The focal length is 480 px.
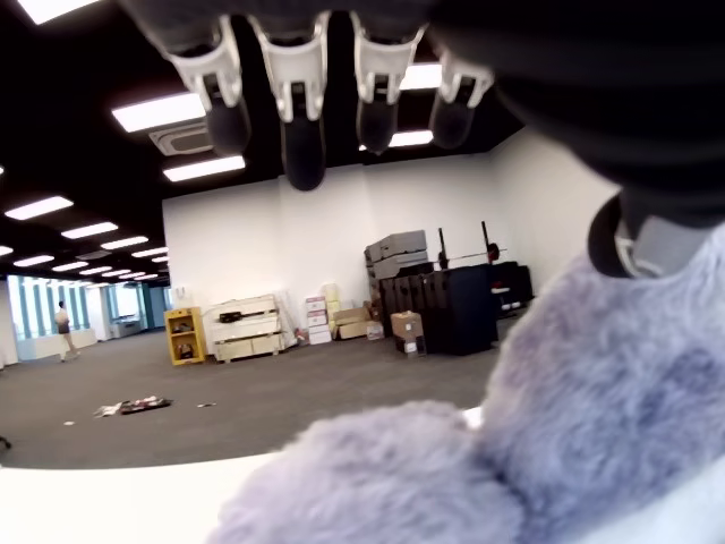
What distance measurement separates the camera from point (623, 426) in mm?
95

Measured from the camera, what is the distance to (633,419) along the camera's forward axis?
0.310ft

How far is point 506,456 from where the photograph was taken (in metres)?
0.10
